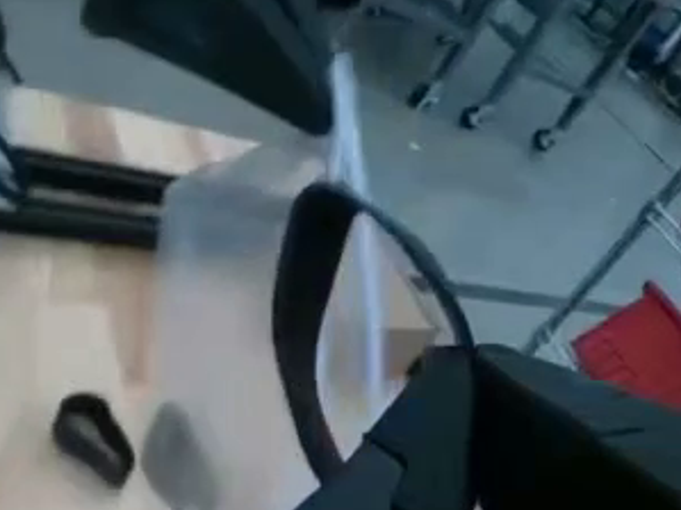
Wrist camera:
* **the point at (625, 14) vs the point at (17, 201) nearer:** The point at (17, 201).
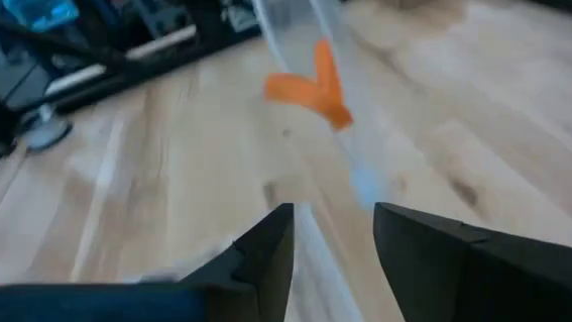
* **the point at (49, 133) vs the point at (450, 201) nearer:** The point at (450, 201).
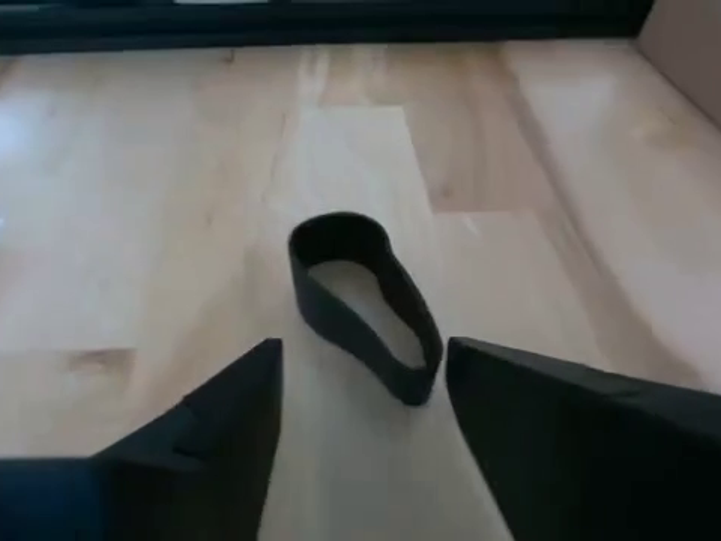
* **the point at (592, 397) vs the table at (135, 226) nearer:** The point at (592, 397).
